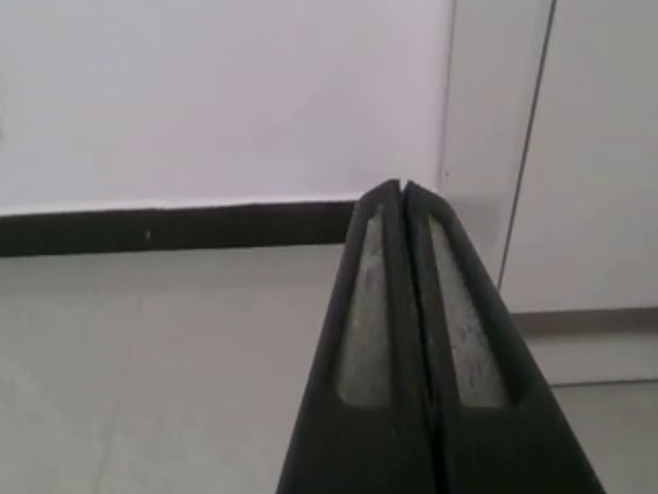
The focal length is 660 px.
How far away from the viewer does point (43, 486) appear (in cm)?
57.8

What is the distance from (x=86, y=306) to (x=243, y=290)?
16.7cm

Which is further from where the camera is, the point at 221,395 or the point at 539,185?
the point at 221,395

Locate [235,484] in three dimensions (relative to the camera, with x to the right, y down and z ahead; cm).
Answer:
(-8.0, 20.6, 57.6)

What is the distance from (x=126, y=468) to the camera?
588mm

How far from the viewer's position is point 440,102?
657 millimetres

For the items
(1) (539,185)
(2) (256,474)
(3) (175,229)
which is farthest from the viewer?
(3) (175,229)

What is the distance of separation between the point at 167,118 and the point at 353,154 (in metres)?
0.193

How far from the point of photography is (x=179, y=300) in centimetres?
70.7

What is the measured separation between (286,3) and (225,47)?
0.071 m

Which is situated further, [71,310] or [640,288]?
[71,310]

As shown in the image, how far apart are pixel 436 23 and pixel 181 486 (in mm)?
476

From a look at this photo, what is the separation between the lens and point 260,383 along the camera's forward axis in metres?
0.641

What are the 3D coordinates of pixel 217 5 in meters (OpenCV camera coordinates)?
(-0.099, -0.217, 0.586)

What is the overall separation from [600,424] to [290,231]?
372 mm

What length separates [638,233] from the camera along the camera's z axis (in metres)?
0.492

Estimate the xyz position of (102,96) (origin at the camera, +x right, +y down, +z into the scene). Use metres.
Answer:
(-0.218, -0.146, 0.636)

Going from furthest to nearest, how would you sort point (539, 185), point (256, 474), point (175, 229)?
point (175, 229) → point (256, 474) → point (539, 185)

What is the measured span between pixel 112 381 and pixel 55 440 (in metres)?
0.071

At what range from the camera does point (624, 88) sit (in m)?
0.405

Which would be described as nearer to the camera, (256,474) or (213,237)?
(256,474)

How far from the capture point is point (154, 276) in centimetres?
72.9

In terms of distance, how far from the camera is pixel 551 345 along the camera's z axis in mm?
630
